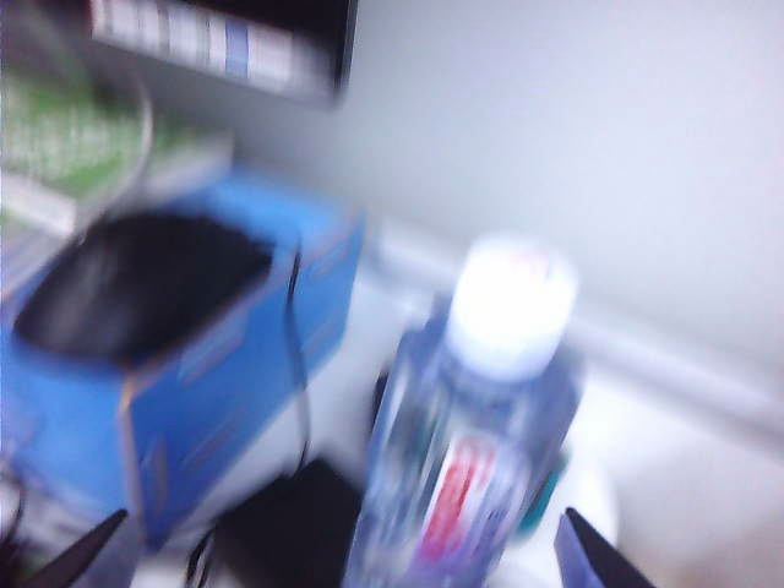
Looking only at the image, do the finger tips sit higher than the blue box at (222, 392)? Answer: nope
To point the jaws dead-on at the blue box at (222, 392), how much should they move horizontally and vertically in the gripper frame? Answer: left: 86 mm, down: 113 mm
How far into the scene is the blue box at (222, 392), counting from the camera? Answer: 289 mm
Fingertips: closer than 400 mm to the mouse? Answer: yep
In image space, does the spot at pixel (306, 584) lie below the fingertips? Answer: yep
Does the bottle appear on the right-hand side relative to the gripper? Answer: yep
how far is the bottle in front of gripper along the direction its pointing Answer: 52 mm
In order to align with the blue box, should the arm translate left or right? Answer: left
